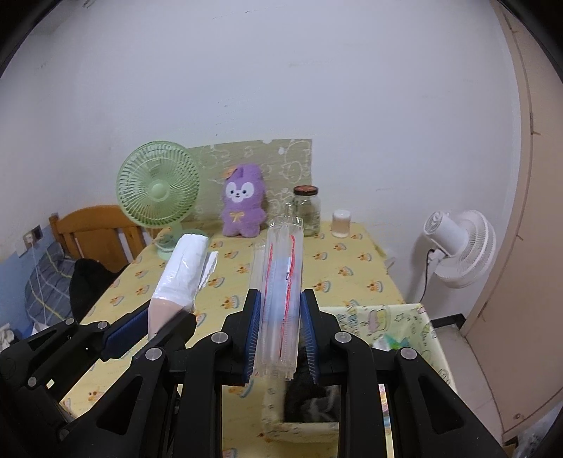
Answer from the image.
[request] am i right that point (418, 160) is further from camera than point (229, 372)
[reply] yes
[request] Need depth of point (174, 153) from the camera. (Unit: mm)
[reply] 418 millimeters
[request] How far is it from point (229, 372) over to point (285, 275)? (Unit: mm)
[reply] 66 millimeters
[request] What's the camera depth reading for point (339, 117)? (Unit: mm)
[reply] 572 millimeters
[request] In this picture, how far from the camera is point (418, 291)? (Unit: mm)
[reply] 704 millimeters
